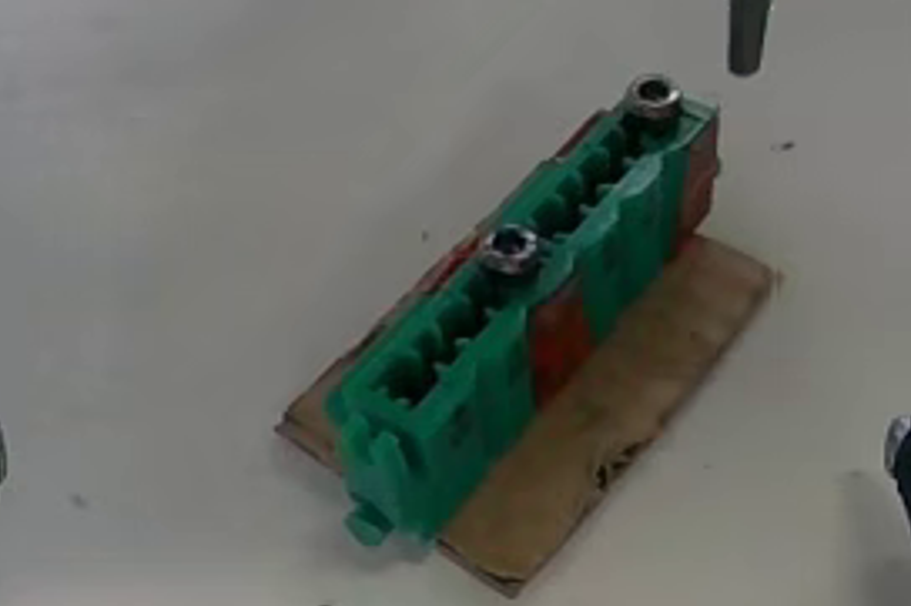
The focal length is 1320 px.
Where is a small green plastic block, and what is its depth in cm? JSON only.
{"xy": [440, 393], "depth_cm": 10.3}
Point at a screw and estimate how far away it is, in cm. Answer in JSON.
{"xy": [507, 252], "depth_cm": 10.7}
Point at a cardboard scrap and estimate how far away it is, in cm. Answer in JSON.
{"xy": [708, 292], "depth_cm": 12.5}
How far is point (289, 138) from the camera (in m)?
0.15
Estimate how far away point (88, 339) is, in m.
0.14
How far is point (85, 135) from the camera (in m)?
0.15
